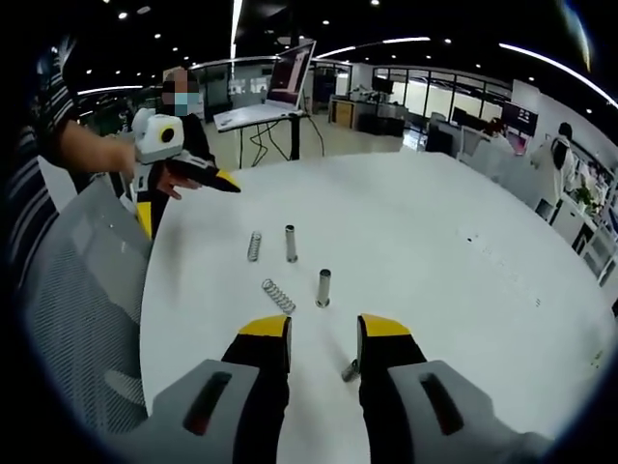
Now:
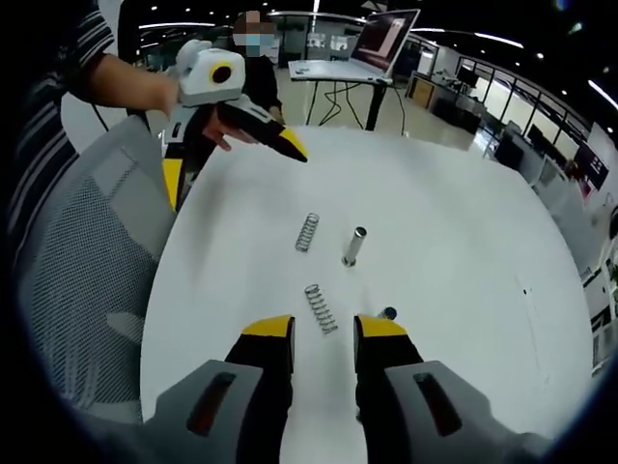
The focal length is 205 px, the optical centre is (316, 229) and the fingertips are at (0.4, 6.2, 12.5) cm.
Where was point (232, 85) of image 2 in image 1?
[175, 143]
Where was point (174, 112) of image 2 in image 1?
[136, 169]
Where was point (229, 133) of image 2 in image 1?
[178, 184]
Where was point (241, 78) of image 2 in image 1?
[181, 136]
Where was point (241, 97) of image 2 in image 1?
[183, 152]
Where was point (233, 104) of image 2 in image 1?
[178, 159]
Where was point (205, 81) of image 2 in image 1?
[156, 142]
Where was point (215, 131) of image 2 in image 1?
[167, 185]
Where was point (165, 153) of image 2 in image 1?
[136, 199]
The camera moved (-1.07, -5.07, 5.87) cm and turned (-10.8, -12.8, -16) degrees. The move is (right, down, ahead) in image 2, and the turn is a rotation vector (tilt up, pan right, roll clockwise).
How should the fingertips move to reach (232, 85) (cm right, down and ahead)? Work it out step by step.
In image 1: (175, 143)
Lens distortion: too large to triangulate
Depth ≈ 17.5 cm
Right of the camera ≈ -9.6 cm
Down from the camera ≈ -16.2 cm
Offset = (right, down, depth) - fingertips = (-9.6, -16.2, 17.5) - (0.4, 6.2, 12.5) = (-10.0, -22.4, 5.0) cm
Between the fingers? no
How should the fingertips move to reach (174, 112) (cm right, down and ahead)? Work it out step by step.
In image 1: (136, 169)
Lens distortion: too large to triangulate
Depth ≈ 15.5 cm
Right of the camera ≈ -15.5 cm
Down from the camera ≈ -12.7 cm
Offset = (right, down, depth) - fingertips = (-15.5, -12.7, 15.5) - (0.4, 6.2, 12.5) = (-15.9, -18.9, 3.0) cm
Between the fingers? no
